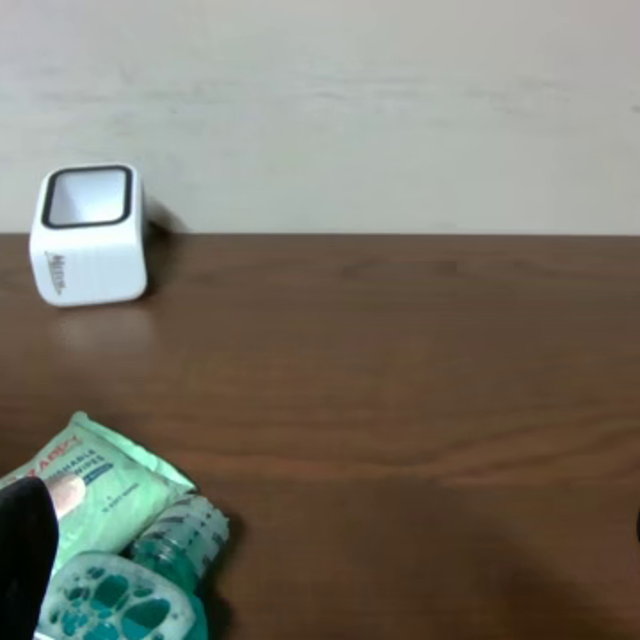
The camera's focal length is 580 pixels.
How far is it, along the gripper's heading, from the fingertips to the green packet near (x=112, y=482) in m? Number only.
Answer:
0.151
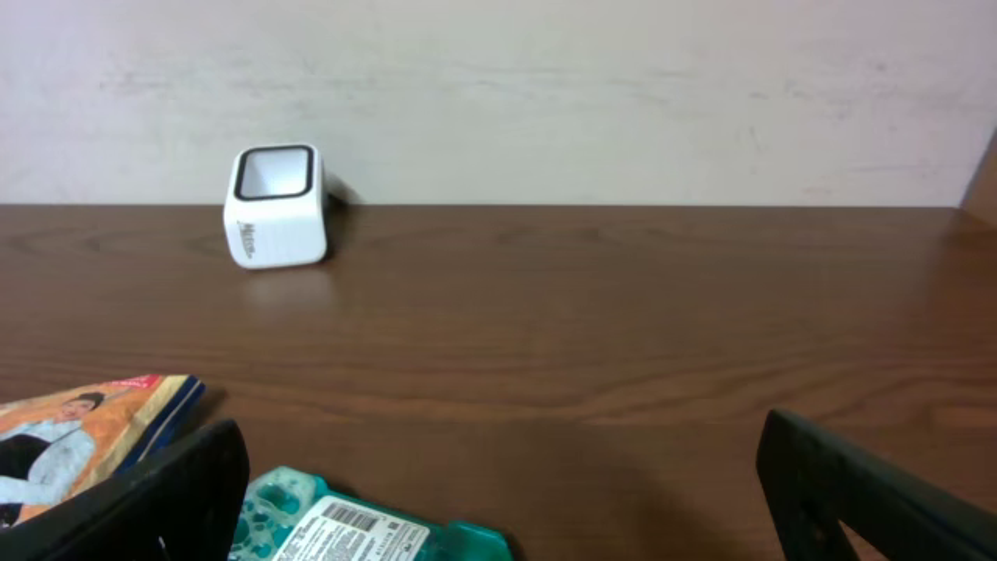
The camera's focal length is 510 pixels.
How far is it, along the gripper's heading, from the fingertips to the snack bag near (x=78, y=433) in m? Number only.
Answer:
0.117
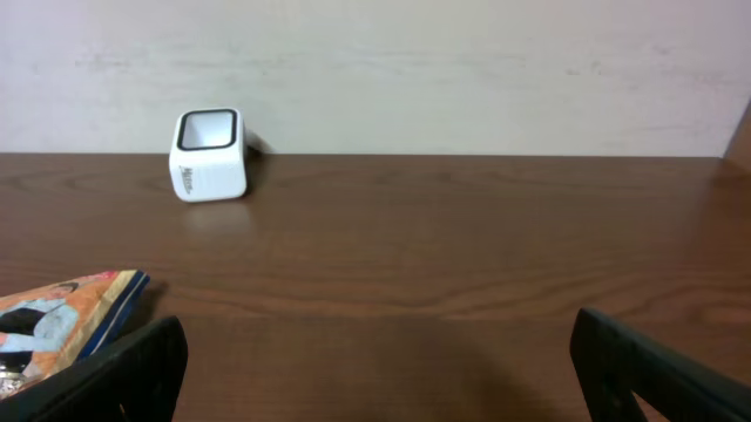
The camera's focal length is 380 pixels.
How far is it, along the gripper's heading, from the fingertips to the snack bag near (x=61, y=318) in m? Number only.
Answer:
0.123
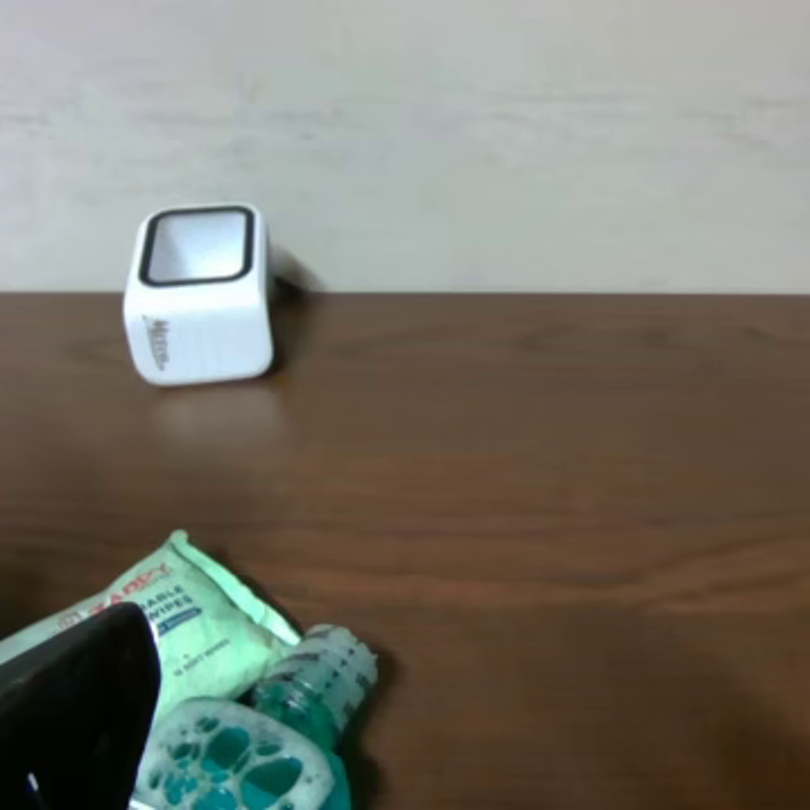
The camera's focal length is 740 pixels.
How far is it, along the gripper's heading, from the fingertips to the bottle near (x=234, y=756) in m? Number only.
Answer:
0.083
